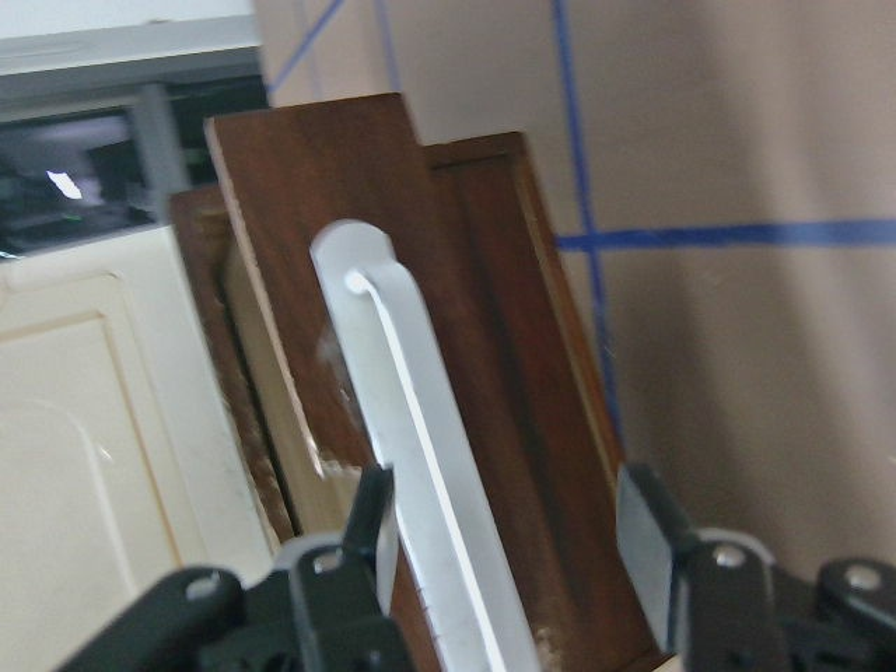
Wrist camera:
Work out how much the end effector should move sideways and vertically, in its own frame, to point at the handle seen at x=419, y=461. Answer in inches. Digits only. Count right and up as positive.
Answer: -1.1, -0.8
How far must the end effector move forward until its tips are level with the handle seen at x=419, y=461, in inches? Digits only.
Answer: 2.7
